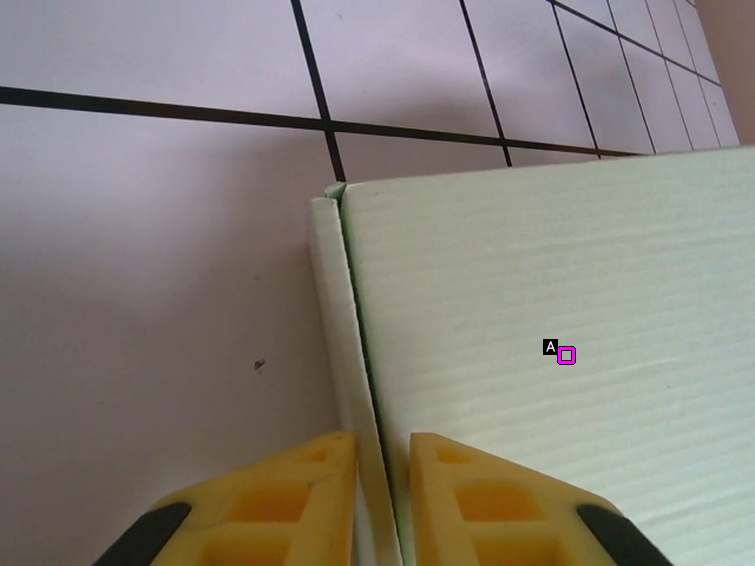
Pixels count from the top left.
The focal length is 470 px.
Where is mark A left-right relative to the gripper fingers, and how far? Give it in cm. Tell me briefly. Roughly 4.4 cm right.
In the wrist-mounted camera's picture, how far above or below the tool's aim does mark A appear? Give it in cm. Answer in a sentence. Shift 0.8 cm up to line up.
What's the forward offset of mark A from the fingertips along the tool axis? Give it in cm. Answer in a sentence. Mark A is 2.3 cm ahead.
